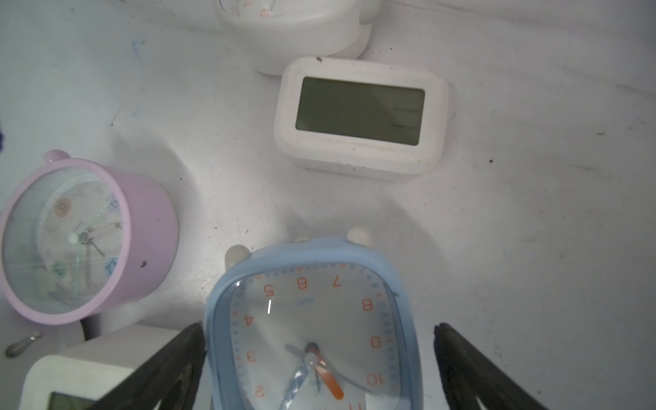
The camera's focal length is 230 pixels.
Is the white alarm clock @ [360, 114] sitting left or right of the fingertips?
Right.
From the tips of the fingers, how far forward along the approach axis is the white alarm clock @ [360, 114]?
0.067 meters.
